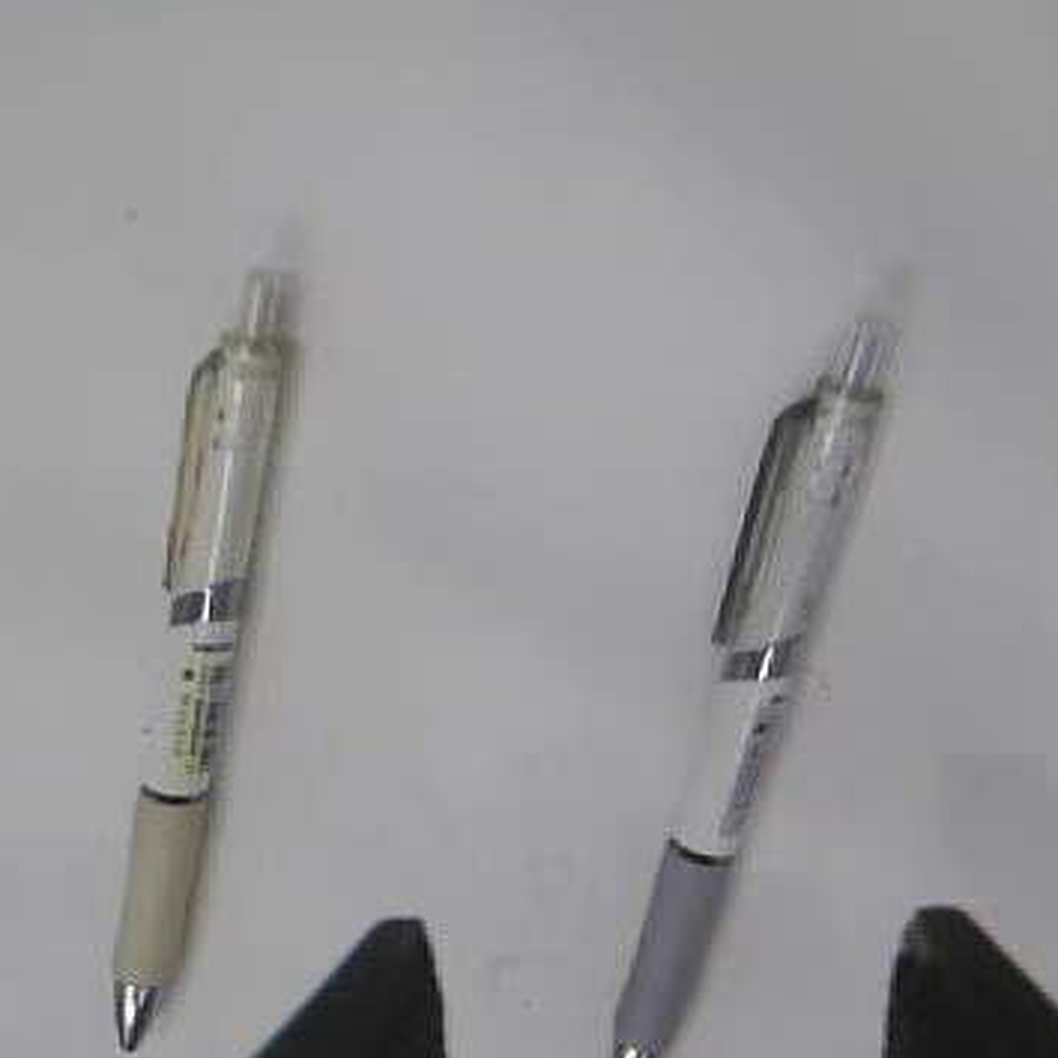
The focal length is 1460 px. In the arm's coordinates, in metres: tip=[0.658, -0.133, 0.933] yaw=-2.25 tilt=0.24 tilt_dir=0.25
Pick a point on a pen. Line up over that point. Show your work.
Pen: at (805, 473)
Where the gripper would land: (789, 595)
Error right in the picture ≈ 0.001 m
Error up in the picture ≈ 0.019 m
Picture right, in the arm's axes = (cos(yaw), sin(yaw)) = (cos(-2.25), sin(-2.25)) = (-0.628, -0.778)
Picture up, in the arm's axes = (-sin(yaw), cos(yaw)) = (0.778, -0.628)
Move = error right * picture right + error up * picture up = 0.001 * (-0.628, -0.778) + 0.019 * (0.778, -0.628) = (0.014, -0.013) m
Goal = tip + move = (0.658, -0.133) + (0.014, -0.013) = (0.672, -0.146) m
Distance to move = sqrt(0.014^2 + (-0.013)^2) = 0.019 m
Lined up before the move (within 0.02 m)? 0.019 < 0.02, so yes
